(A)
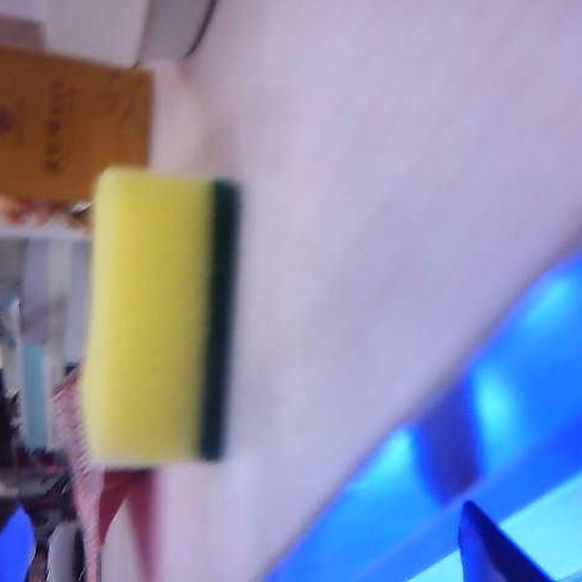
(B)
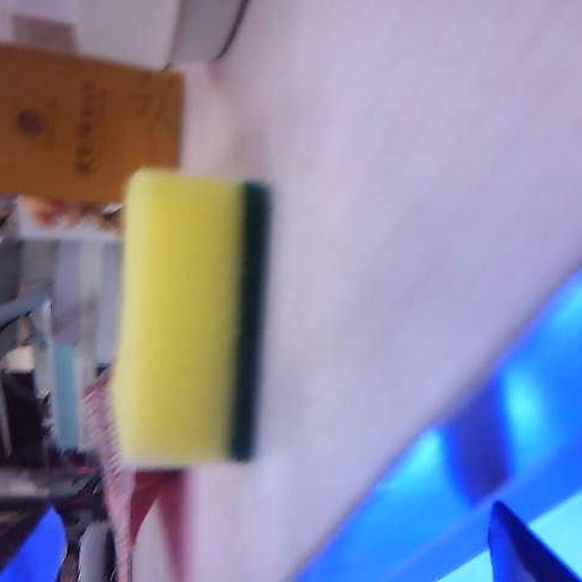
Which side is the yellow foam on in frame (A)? left
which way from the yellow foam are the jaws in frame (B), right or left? right
